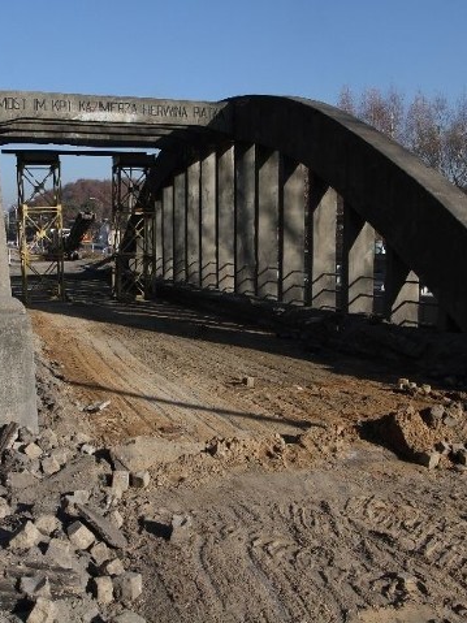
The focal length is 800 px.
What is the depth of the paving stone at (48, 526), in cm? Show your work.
Opposite edges: (34, 524), (60, 524)
Real span: about 19.1 cm
Span in the image = 60 - 34 = 26 px
Distance = focal length * real span / span in the image = 800 * 19.1 / 26 = 587.7 cm
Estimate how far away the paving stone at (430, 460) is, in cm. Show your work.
Opposite edges: (416, 460), (441, 460)
Real span: about 25.0 cm
Span in the image = 441 - 416 = 25 px
Distance = focal length * real span / span in the image = 800 * 25.0 / 25 = 800.0 cm
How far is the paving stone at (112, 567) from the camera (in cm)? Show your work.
Opposite edges: (99, 568), (124, 568)
Real span: about 16.3 cm
Span in the image = 124 - 99 = 25 px
Distance = focal length * real span / span in the image = 800 * 16.3 / 25 = 521.6 cm
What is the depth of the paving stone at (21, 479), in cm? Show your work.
Opposite edges: (3, 483), (38, 480)
Real span: about 29.4 cm
Span in the image = sqrt((38 - 3)^2 + (483 - 480)^2) = 35 px
Distance = focal length * real span / span in the image = 800 * 29.4 / 35 = 672.0 cm
